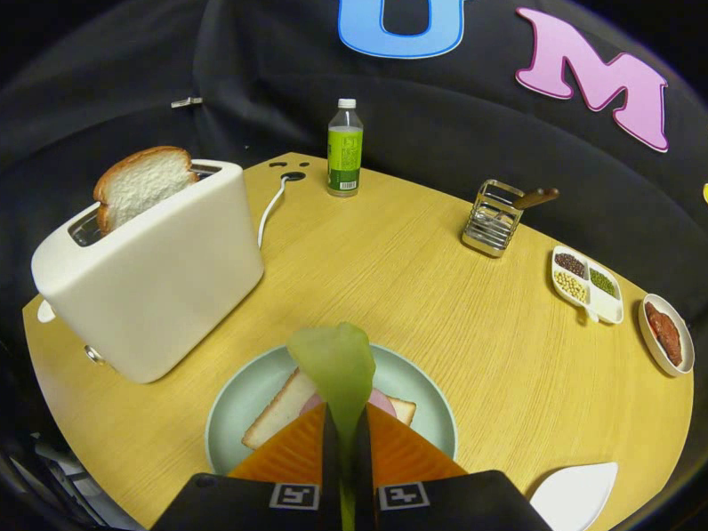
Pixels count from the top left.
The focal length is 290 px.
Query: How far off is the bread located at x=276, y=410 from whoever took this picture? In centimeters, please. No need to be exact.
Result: It's about 20 cm away.
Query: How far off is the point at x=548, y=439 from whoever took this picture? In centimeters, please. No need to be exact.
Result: It's about 19 cm away.
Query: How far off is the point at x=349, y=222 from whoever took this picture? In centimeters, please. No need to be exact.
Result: It's about 48 cm away.
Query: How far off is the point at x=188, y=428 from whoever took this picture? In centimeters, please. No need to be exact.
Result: It's about 19 cm away.
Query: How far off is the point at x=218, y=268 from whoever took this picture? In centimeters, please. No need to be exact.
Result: It's about 26 cm away.
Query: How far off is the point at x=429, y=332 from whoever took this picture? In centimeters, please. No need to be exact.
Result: It's about 30 cm away.
